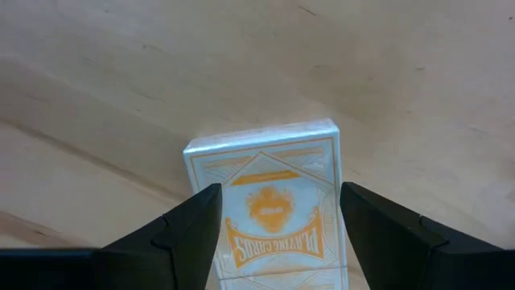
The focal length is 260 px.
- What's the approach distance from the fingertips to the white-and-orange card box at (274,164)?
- 0.6 cm
